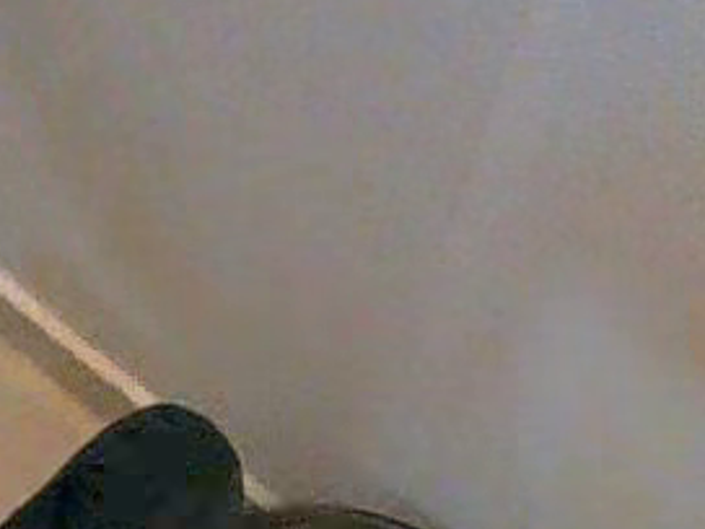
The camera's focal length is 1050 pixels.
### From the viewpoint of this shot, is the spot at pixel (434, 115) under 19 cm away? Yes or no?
no

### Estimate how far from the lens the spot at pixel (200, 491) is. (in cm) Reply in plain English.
The range from the camera to the spot at pixel (200, 491) is 9.4 cm.

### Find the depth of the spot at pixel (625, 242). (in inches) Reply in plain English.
From where the picture was taken, the spot at pixel (625, 242) is about 11.5 in away.

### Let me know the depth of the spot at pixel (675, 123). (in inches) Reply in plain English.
From the viewpoint of this photo, the spot at pixel (675, 123) is 10.0 in away.

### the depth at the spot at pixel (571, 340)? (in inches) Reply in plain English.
Measured from the camera, the spot at pixel (571, 340) is 13.4 in away.

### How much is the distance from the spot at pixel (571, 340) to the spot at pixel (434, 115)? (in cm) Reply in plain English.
The direct distance between the spot at pixel (571, 340) and the spot at pixel (434, 115) works out to 8.6 cm.

